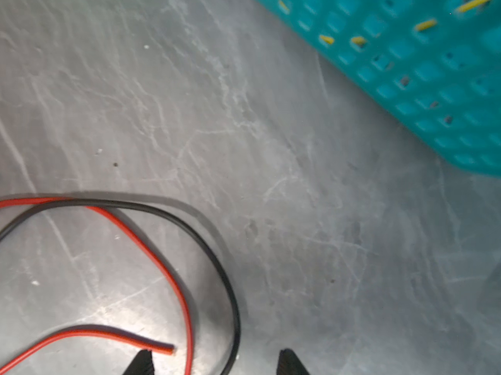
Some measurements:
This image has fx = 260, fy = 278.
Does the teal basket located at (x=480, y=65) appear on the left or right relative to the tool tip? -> The answer is right.
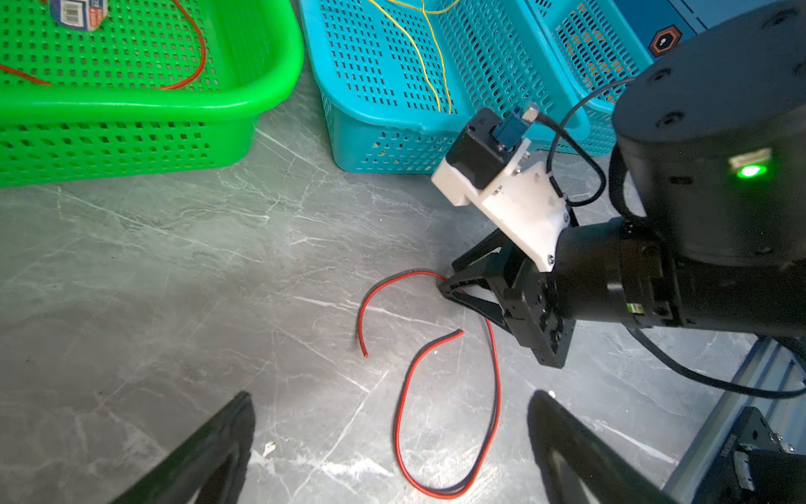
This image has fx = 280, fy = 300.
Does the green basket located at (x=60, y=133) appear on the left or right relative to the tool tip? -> The answer is left.
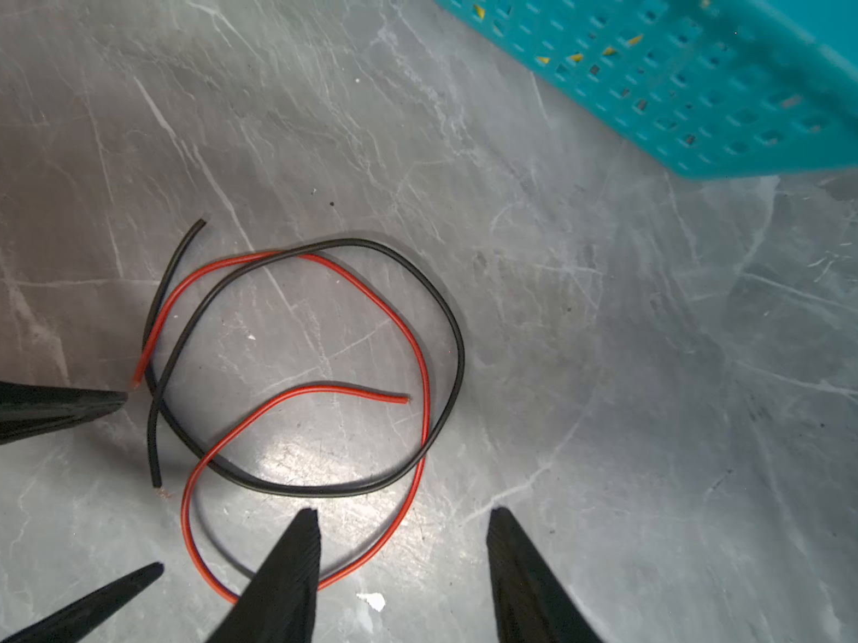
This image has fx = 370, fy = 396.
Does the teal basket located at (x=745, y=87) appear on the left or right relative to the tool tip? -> The answer is right.
